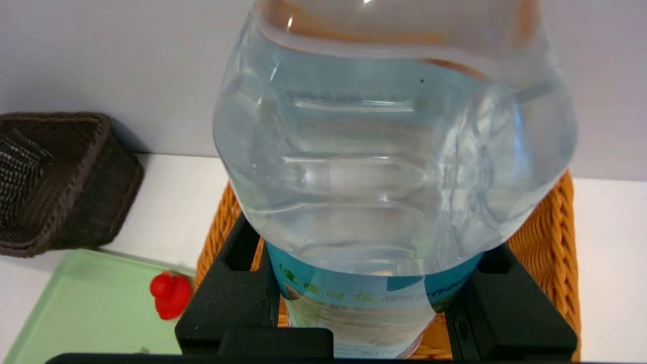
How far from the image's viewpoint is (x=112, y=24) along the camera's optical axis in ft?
0.960

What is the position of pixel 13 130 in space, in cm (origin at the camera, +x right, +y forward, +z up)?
(-51.0, 53.1, 8.8)

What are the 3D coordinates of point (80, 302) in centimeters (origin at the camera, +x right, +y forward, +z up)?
(-33.1, 43.6, -15.9)

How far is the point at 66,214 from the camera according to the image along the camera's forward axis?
382 mm

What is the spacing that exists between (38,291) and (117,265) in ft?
0.460

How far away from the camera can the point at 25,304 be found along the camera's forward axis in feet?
1.537

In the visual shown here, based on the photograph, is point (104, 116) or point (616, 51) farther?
point (104, 116)

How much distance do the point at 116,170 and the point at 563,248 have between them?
51.6 cm

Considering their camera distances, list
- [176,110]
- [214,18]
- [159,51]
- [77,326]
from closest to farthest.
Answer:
[214,18] → [159,51] → [176,110] → [77,326]

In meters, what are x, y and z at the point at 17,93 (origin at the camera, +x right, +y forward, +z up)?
(-0.426, 0.450, 0.126)

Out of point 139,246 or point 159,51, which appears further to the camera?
point 139,246

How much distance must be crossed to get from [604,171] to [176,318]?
48.4 cm

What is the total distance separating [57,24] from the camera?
311 millimetres

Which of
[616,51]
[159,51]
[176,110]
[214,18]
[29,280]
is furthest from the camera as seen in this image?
[29,280]

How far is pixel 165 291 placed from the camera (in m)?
0.362

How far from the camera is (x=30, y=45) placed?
350 mm

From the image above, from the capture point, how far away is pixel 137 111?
0.422 meters

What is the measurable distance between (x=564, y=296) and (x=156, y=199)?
495 mm

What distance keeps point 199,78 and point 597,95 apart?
1.122ft

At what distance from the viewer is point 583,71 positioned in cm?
22.4

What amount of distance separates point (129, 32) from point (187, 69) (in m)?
0.056

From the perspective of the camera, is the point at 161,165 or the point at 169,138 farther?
the point at 161,165

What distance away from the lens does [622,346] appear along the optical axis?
0.856 feet
